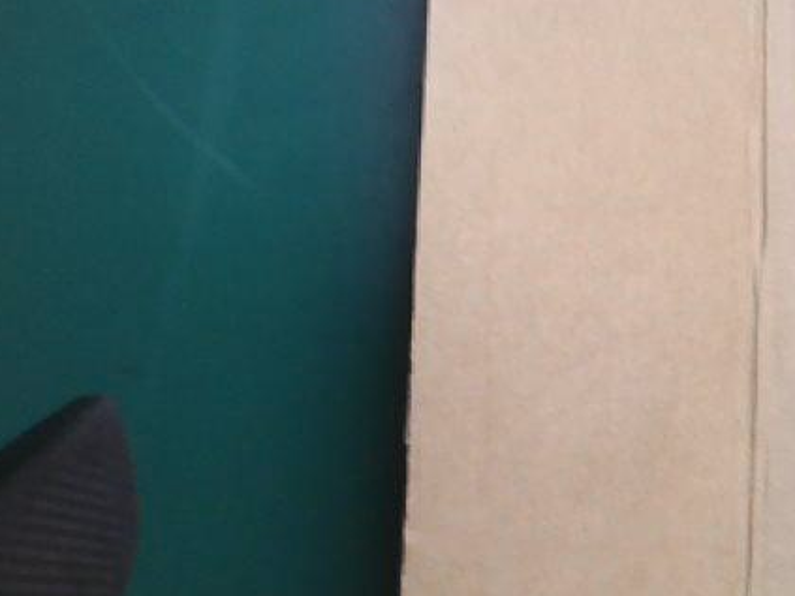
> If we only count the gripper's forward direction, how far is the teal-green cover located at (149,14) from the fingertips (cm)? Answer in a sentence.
Along the tool axis, the teal-green cover located at (149,14) sits beyond the tool tip by 18.3 centimeters.
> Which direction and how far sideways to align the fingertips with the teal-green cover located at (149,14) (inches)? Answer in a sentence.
Taken left-right from the claw, the teal-green cover located at (149,14) is located 3.7 inches left.
